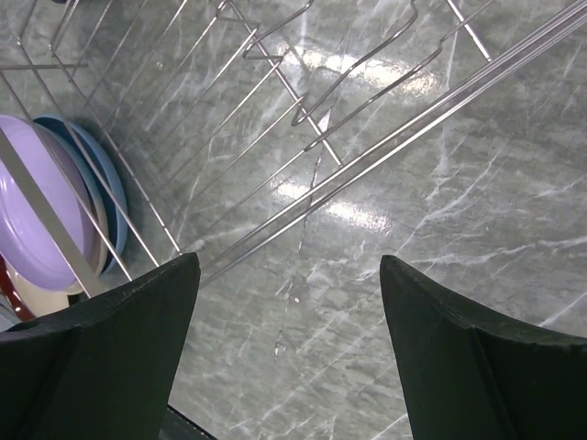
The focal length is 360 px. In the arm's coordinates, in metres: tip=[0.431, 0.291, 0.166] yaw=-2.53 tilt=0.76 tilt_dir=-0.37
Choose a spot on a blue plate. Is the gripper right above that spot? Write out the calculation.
Blue plate: at (53, 123)
Spot straight below the gripper: (386, 196)
Gap right in the picture: about -0.361 m
Gap up in the picture: about 0.055 m
Picture right, in the arm's axes = (cos(yaw), sin(yaw)) = (cos(-2.53), sin(-2.53)) = (-0.819, -0.574)
Picture up, in the arm's axes = (-sin(yaw), cos(yaw)) = (0.574, -0.819)
Move = gap right * picture right + gap up * picture up = -0.361 * (-0.819, -0.574) + 0.055 * (0.574, -0.819) = (0.327, 0.162) m
New position = tip + move = (0.431, 0.291) + (0.327, 0.162) = (0.758, 0.453) m
Length of the move = sqrt(0.327^2 + 0.162^2) = 0.365 m
Lined up (within 0.02 m)? 0.365 >= 0.02, so no
